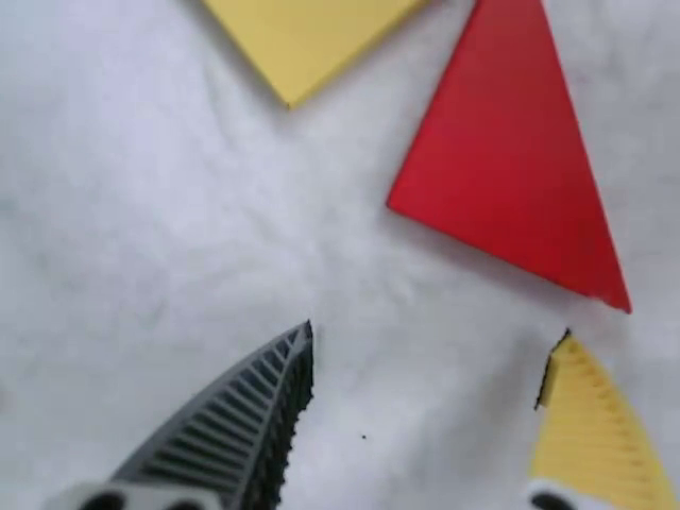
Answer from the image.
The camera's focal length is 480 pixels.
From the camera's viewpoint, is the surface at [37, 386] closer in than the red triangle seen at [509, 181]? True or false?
False

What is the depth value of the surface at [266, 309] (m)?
Roughly 0.137 meters from the viewpoint.

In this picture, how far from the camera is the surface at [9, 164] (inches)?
It's roughly 5.2 inches from the lens.

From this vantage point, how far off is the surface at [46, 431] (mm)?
Roughly 148 millimeters from the viewpoint.

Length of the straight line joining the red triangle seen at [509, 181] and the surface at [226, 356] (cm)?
Roughly 9.1 centimeters in a straight line.

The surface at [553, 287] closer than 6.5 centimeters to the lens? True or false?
False

